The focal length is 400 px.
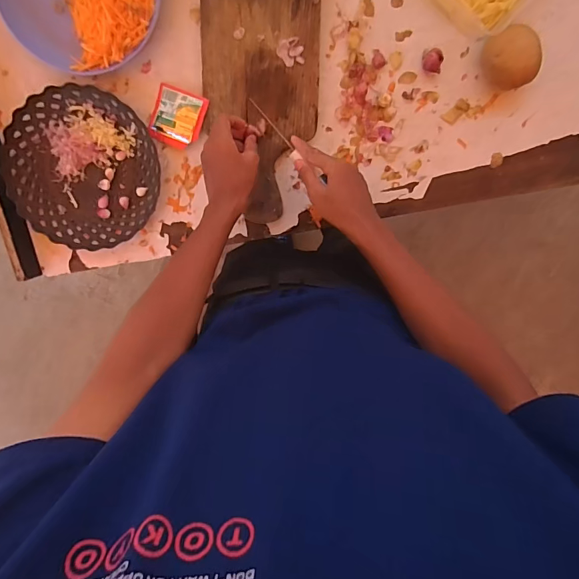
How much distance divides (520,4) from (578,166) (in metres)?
0.248

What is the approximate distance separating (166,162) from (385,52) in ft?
1.183

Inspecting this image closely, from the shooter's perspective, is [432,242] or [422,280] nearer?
[422,280]

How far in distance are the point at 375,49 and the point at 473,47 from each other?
14.0cm

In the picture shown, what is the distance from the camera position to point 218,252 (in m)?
0.463

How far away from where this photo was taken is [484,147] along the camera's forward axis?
23.67 inches

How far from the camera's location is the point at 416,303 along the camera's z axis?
429mm

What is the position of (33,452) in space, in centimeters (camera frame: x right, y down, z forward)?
(-15.0, 9.5, 23.2)

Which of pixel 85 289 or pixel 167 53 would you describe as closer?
pixel 167 53

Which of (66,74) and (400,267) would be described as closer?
(400,267)

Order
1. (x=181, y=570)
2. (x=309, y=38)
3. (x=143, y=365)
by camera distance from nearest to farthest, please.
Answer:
1. (x=181, y=570)
2. (x=143, y=365)
3. (x=309, y=38)

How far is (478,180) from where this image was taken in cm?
61.7

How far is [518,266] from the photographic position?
1452mm

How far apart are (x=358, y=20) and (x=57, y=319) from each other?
1444 millimetres

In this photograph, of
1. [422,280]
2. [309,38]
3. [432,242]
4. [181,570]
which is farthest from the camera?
[432,242]

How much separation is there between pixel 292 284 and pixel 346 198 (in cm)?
12.9

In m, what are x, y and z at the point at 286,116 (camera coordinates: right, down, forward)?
(-0.004, -0.254, 0.573)

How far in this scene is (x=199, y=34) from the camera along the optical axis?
55.2cm

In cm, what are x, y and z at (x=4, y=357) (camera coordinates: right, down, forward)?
(-111.3, 26.3, 153.9)

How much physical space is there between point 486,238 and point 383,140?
980 mm

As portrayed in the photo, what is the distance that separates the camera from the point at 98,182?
605 millimetres

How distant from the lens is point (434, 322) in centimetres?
41.3

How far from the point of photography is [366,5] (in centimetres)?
54.8
